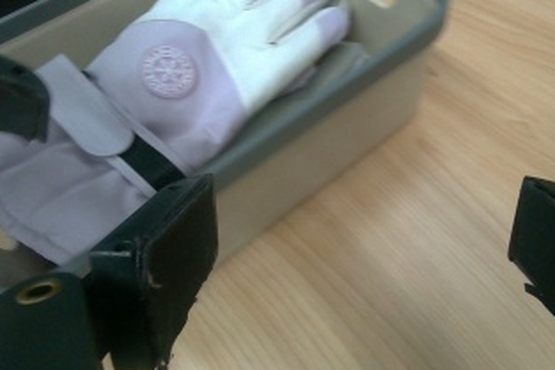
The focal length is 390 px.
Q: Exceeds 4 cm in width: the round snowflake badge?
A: No
